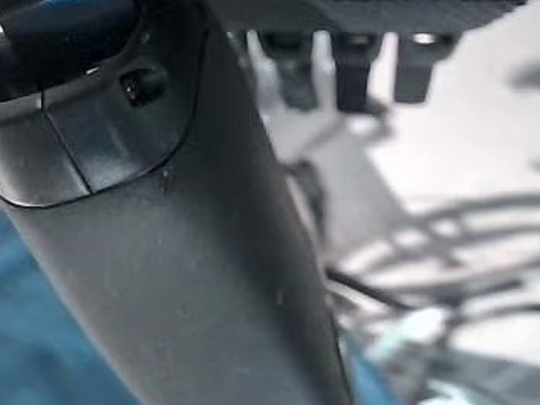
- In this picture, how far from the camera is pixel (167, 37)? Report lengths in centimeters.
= 5.8
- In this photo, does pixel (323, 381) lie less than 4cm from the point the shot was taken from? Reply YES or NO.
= NO
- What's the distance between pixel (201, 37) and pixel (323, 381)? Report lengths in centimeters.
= 6.4
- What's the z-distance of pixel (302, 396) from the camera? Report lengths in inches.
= 3.4
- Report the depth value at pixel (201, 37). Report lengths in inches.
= 2.4
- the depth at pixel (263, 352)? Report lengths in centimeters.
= 7.7
